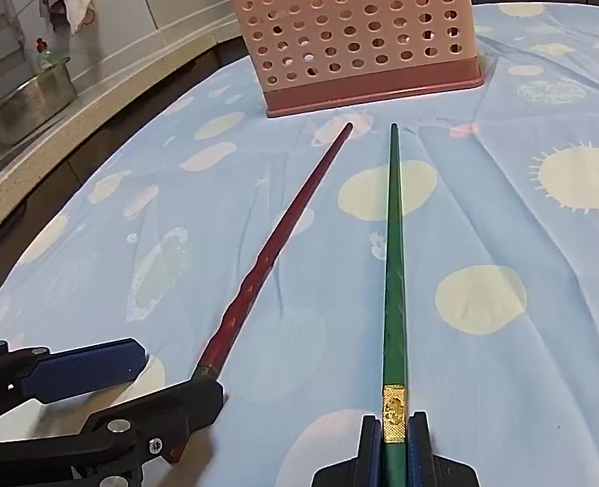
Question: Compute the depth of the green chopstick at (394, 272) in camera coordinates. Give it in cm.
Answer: That's 16.9 centimetres.

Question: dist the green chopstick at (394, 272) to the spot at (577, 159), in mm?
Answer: About 124 millimetres.

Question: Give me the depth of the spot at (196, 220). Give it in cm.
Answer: Its depth is about 27.0 centimetres.

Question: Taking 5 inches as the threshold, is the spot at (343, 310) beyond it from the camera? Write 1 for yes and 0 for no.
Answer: 1

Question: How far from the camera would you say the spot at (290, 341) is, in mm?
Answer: That's 163 millimetres.

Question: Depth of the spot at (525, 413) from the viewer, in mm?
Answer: Around 107 millimetres.

